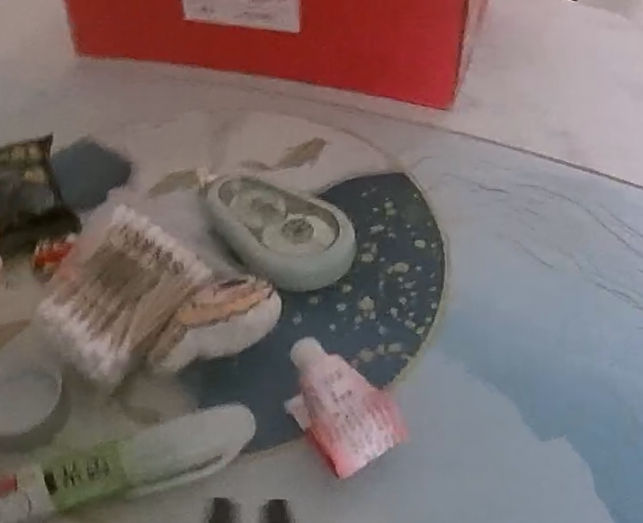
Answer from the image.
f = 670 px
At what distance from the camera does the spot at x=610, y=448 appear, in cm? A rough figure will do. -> 24 cm
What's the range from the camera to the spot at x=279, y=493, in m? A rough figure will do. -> 0.23 m
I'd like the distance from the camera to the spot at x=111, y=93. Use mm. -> 428 mm
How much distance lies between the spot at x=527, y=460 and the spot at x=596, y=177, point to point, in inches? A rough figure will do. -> 8 in
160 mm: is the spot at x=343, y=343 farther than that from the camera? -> Yep
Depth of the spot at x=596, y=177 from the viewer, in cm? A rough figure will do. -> 37 cm
